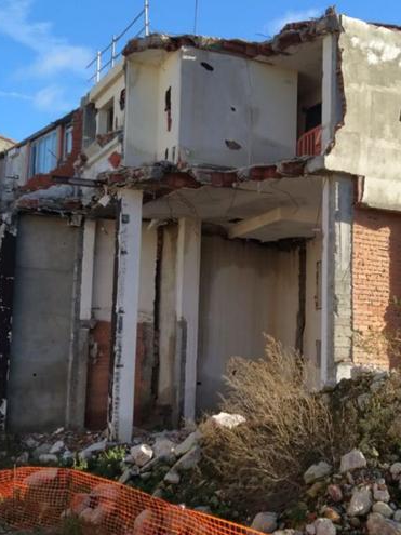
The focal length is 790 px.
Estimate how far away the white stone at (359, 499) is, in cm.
771.1
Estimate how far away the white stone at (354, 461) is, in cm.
827.3
